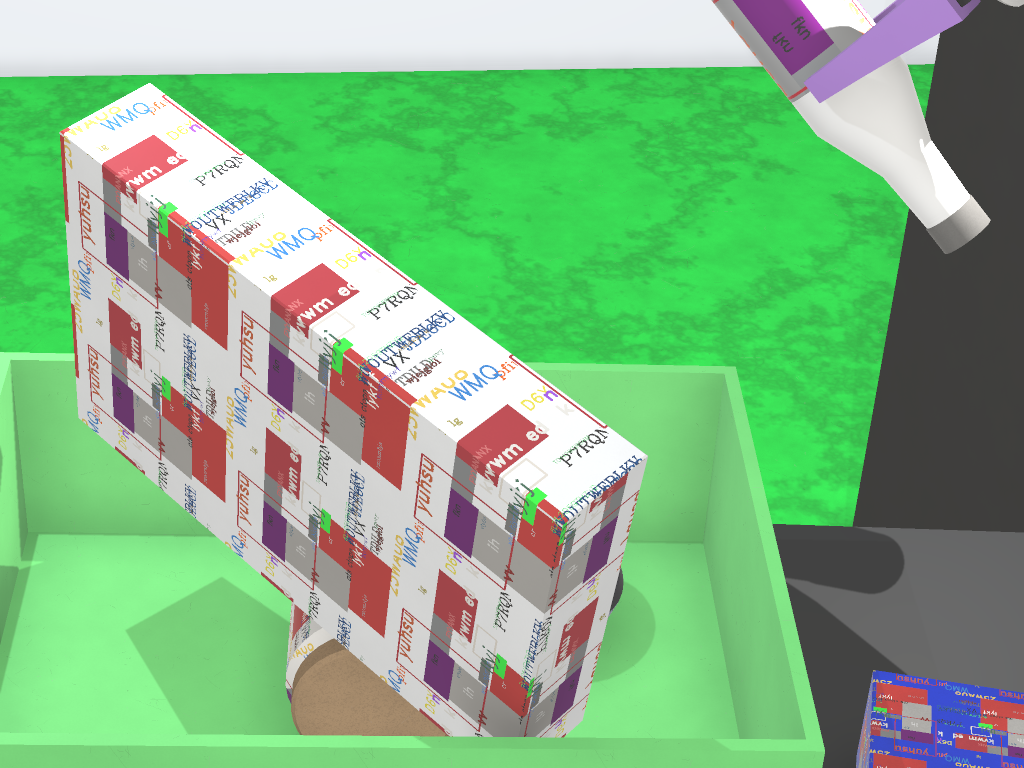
Question: Work out how far the box at (x=341, y=425) is from the camera's viewpoint. (Unit: m)
Answer: 0.877 m

Question: Could you tell me how far apart the box at (x=341, y=425) and the bottle at (x=861, y=108) really are (m)?
Answer: 0.366 m

Question: From the camera's point of view, how much farther is point (x=168, y=638) than point (x=332, y=519) (m)?
Answer: 0.183 m

Question: dist point (x=332, y=519) to point (x=73, y=422) (m)?
Answer: 0.268 m

